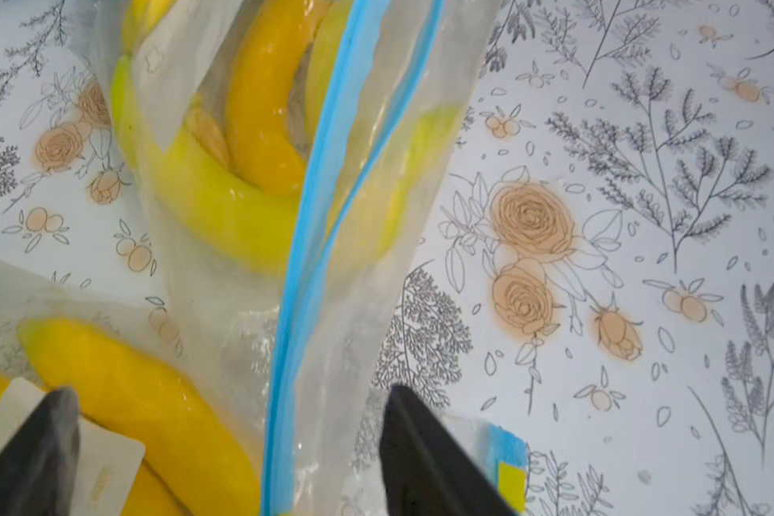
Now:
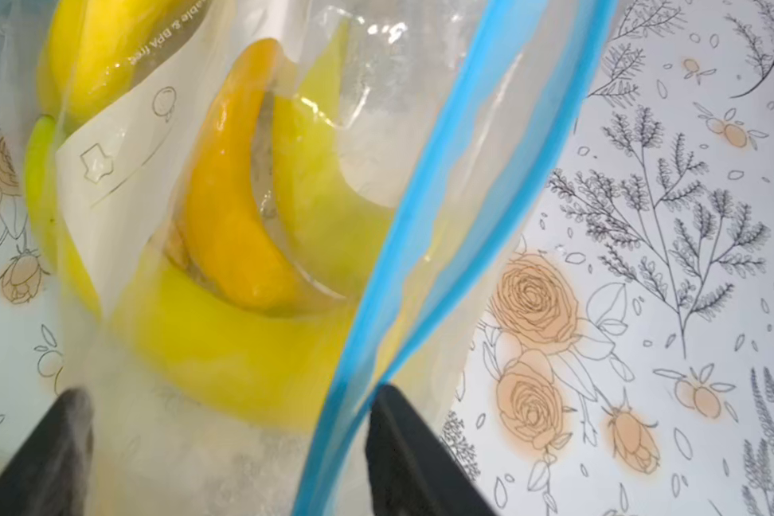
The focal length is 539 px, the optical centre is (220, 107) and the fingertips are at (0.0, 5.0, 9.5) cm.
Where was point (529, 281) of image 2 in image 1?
[530, 205]
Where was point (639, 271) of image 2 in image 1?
[636, 201]
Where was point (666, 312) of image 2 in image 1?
[660, 235]
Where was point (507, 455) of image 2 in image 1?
[498, 337]
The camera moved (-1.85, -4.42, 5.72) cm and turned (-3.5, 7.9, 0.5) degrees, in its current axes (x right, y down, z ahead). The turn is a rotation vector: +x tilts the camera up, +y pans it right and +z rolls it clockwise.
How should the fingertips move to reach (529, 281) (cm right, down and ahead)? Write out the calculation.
Match in image 1: (530, 205)
Lens distortion: small
Corrected for the turn = (530, 205) rotated by (3.5, -7.9, -0.5) degrees = (436, 164)
Disparity in y = 164 − 281 = -117 px
Pixels from centre = 164 − 107 = 57 px
Depth = (focal length × move down − pixels from centre × move ahead) / disparity = (539 × (-4.42) − 57 × 5.72) / (-117) = (-2382.38 − 326.04) / (-117) = -2708.42 / (-117) = 23.1 cm
Right of the camera ≈ 13.2 cm
Down from the camera ≈ 7.0 cm
Offset = (right, down, depth) − fingertips = (13.2, 7.0, 23.1) − (0.0, 5.0, 9.5) = (13.2, 2.0, 13.6) cm
Between the fingers? no
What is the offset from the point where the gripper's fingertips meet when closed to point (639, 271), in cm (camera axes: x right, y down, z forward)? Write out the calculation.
Match in image 1: (636, 201)
Lens distortion: small
Corrected for the turn = (636, 201) rotated by (3.5, -7.9, -0.5) degrees = (526, 158)
Disparity in x = 526 − 639 = -113 px
Pixels from centre = 526 − 220 = 306 px
Depth = (focal length × move right − pixels from centre × move ahead) / disparity = (539 × (-1.85) − 306 × 5.72) / (-113) = (-997.15 − 1750.32) / (-113) = -2747.47 / (-113) = 24.3 cm
Right of the camera ≈ 18.9 cm
Down from the camera ≈ 7.0 cm
Offset = (right, down, depth) − fingertips = (18.9, 7.0, 24.3) − (0.0, 5.0, 9.5) = (18.9, 2.0, 14.8) cm
Between the fingers? no
